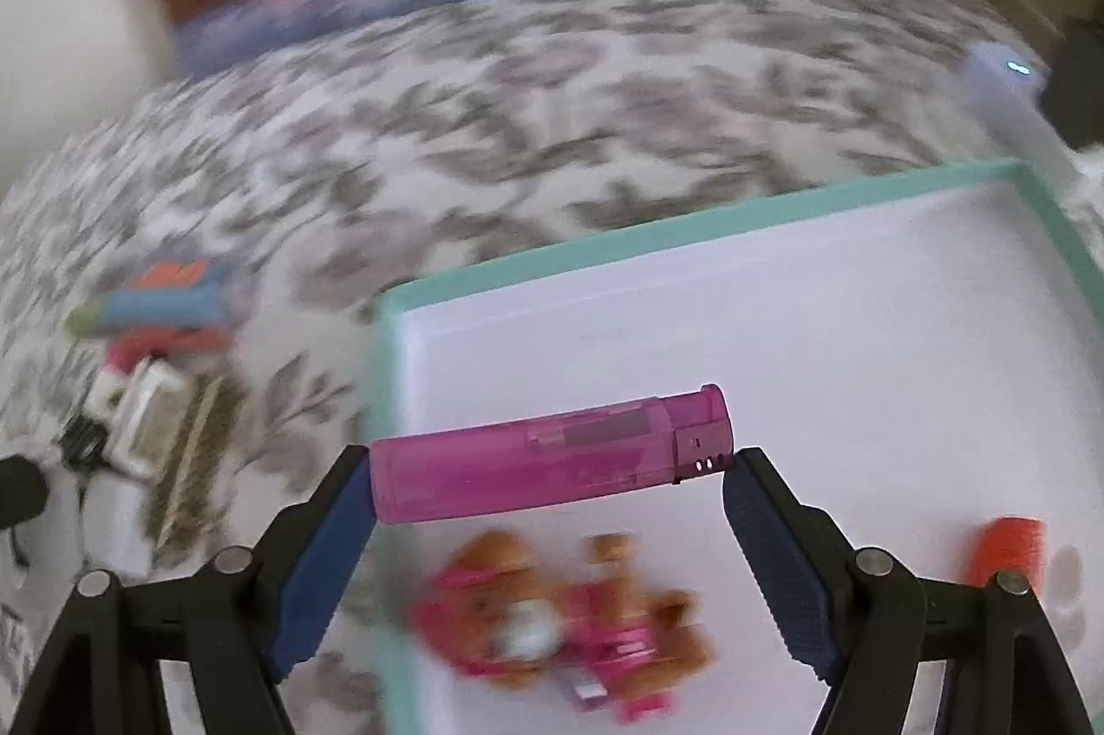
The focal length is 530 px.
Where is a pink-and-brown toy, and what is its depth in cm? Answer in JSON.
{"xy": [563, 632], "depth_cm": 11.7}
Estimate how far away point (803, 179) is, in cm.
21.9
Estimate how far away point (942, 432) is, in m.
0.146
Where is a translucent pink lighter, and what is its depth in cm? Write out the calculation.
Location: (538, 460)
Edges: (544, 416), (559, 503)
Size in the image = √((559 − 544)² + (503 − 416)²) = 88 px
Physical size ≈ 1.9 cm
Distance from the camera = focal length × physical size ÷ size in the image = 530 × 1.9 ÷ 88 = 11.4 cm
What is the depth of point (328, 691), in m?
0.139
